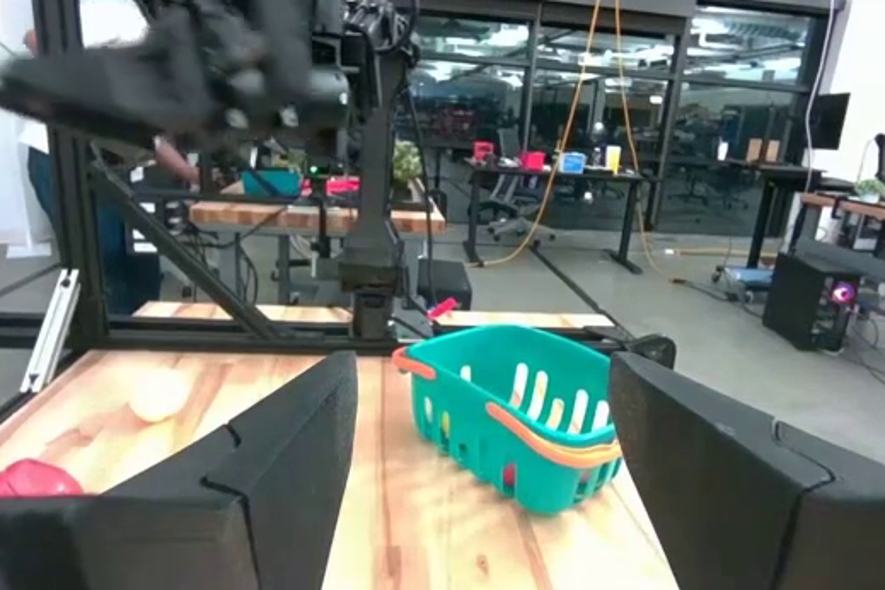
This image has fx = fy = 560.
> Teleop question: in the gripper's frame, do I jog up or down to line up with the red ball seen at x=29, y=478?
down
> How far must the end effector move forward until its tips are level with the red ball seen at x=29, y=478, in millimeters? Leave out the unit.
218
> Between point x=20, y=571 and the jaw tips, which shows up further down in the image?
point x=20, y=571
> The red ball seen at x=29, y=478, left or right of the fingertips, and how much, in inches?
left 12.2
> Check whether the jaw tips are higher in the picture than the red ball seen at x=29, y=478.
yes
